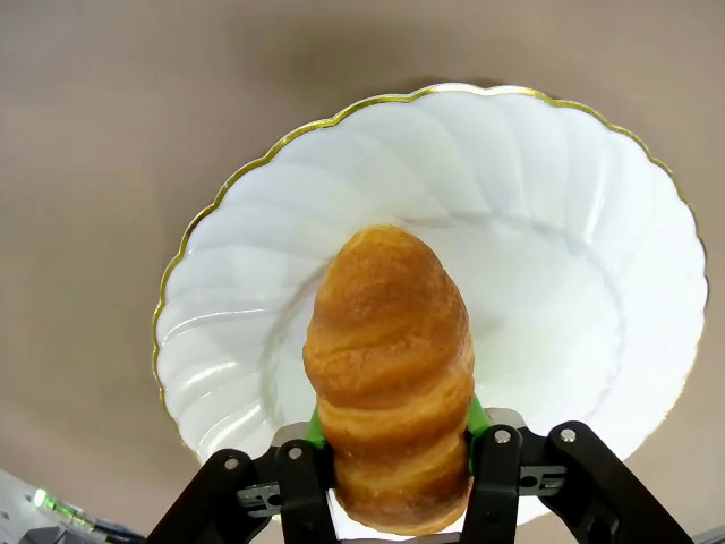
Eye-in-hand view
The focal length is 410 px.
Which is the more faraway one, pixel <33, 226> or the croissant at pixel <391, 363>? pixel <33, 226>
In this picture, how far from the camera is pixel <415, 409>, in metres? about 0.10 m
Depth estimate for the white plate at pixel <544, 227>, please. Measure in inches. about 4 in
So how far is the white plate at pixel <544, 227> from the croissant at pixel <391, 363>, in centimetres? about 6 cm
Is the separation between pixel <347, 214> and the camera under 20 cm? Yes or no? yes
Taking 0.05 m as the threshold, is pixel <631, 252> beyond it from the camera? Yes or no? yes
